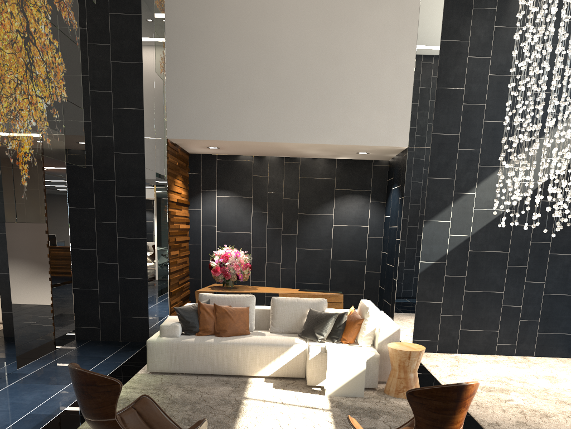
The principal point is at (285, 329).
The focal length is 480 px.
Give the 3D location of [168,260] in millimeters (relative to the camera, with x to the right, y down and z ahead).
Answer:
(-1644, -974, 6734)

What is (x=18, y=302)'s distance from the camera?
31.9ft

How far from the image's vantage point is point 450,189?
21.3 feet

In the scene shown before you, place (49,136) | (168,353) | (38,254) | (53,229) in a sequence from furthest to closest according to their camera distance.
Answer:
1. (38,254)
2. (53,229)
3. (168,353)
4. (49,136)

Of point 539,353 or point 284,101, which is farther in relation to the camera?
point 539,353

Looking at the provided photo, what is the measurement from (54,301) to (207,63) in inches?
152

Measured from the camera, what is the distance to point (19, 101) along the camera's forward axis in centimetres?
374

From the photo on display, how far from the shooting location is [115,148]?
644 cm

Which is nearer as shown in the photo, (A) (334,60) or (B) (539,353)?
(A) (334,60)

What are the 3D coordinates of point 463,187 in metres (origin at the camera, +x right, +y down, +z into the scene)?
(2.40, -1.91, 6.47)

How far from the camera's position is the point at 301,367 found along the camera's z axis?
5.43 metres

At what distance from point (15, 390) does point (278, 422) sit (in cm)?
272

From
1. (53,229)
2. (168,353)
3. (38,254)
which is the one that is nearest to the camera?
(168,353)

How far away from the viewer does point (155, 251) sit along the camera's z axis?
264 inches

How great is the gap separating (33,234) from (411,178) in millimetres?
7286

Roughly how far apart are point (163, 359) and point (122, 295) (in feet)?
6.19

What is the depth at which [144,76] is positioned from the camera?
6247 mm

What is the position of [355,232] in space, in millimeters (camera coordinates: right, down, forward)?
(1147, -1606, 7882)

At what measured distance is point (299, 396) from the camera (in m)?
4.93

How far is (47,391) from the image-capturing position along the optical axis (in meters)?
4.84

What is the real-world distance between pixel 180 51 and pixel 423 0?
123 inches

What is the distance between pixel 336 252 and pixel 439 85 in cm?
280

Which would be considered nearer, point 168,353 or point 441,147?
point 168,353
